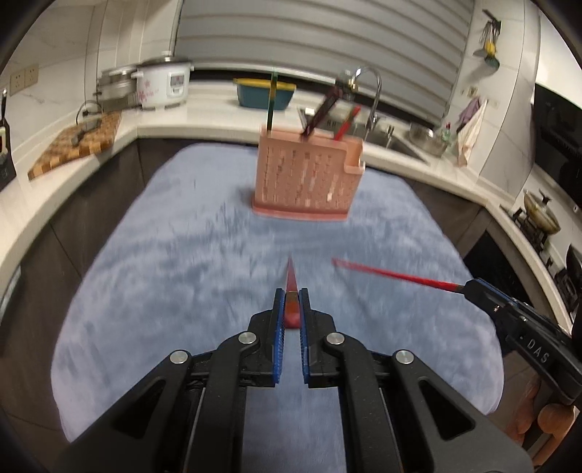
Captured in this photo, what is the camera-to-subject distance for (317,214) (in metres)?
0.405

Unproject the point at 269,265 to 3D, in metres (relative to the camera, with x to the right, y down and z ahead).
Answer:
(-0.030, 0.040, 0.306)

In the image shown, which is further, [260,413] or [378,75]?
[378,75]

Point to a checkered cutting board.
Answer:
[76, 143]

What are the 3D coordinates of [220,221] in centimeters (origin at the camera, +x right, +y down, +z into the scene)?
(-11.5, -2.4, 35.1)

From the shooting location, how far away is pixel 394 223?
0.436 metres

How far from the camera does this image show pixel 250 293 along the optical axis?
0.877 feet

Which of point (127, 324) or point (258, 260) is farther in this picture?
point (258, 260)

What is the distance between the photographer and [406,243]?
15.47 inches

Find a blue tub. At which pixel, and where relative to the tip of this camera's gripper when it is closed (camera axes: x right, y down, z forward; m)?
[263,92], offset (-0.110, -0.600, 0.616)

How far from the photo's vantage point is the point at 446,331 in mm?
262

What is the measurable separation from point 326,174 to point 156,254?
288 mm

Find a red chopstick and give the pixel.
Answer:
[291,282]

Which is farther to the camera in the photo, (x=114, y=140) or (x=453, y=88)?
(x=453, y=88)

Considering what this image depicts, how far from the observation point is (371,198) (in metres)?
0.505

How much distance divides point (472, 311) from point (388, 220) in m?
0.260

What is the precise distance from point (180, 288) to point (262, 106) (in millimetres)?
809

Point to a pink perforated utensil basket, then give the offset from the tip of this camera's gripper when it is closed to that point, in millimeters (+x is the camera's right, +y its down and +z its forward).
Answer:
(307,180), offset (27, -125, 226)

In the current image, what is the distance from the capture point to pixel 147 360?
17.3cm

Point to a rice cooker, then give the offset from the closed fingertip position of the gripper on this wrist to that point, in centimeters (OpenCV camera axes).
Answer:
(162, 87), offset (-50.5, -61.6, 49.3)

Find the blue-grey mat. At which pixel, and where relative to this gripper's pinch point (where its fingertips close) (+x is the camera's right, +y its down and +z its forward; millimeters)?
[181,262], offset (-148, 0, 145)

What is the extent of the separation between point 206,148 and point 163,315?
1.655 feet

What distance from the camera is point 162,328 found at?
204 mm
